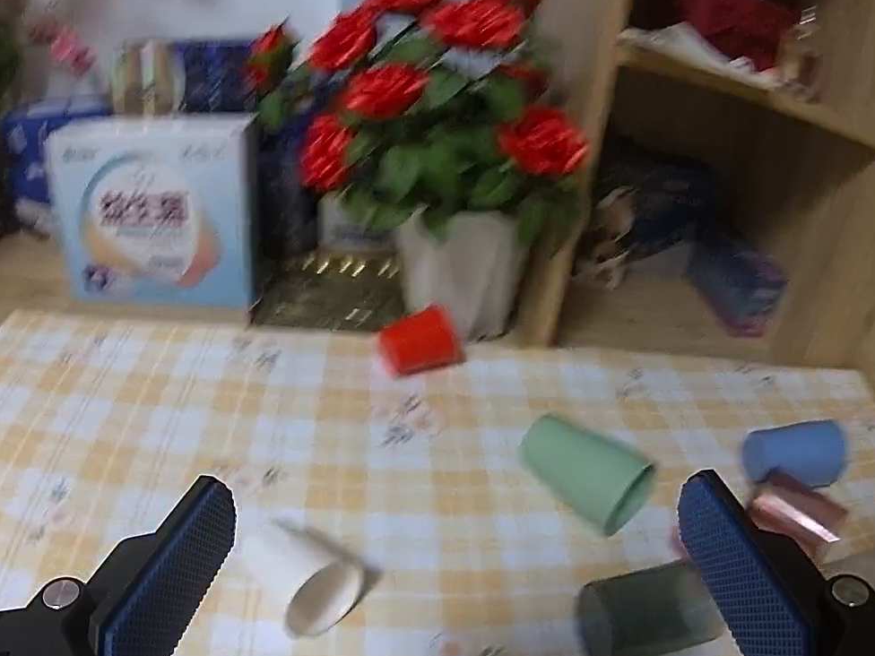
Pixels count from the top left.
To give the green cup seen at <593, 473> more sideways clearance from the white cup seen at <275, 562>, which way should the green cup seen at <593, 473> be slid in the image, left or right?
right
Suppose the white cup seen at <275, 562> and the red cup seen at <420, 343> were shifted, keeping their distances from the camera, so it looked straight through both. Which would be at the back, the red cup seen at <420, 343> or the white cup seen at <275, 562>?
the red cup
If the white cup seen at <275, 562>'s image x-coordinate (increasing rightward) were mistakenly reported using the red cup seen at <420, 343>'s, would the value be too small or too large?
too large
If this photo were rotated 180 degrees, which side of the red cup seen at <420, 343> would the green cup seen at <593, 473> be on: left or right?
left
